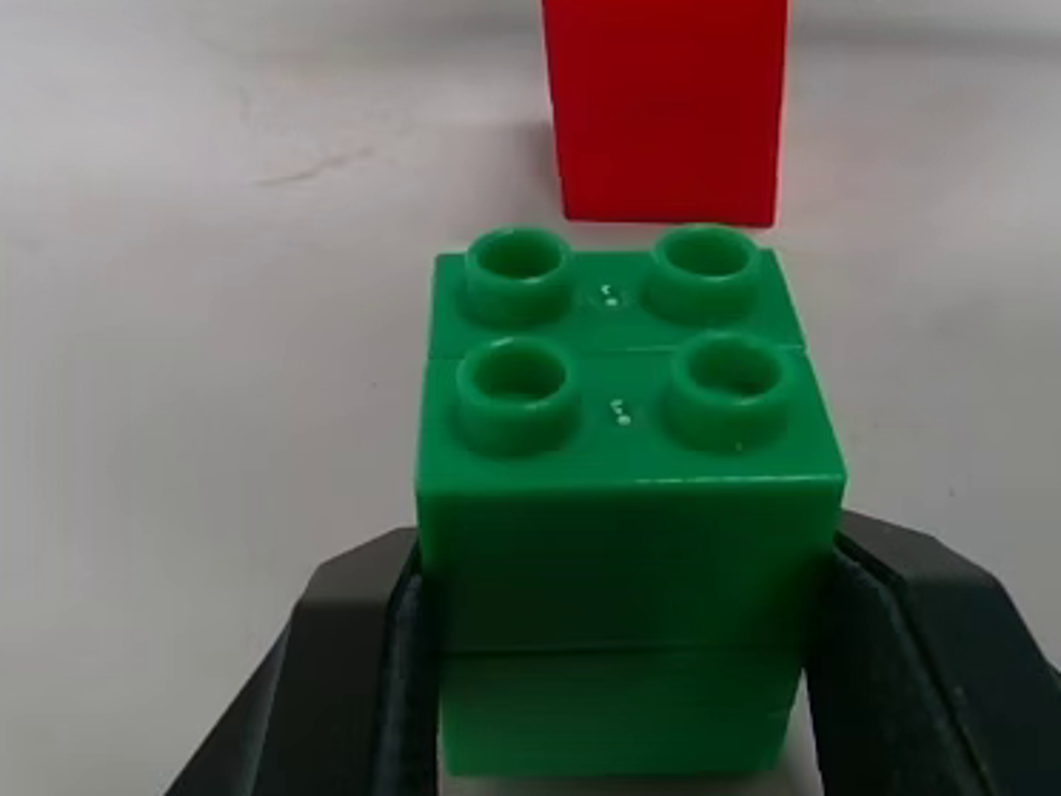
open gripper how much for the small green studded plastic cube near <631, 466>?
3.0 centimeters
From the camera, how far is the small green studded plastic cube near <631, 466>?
8.2 centimeters
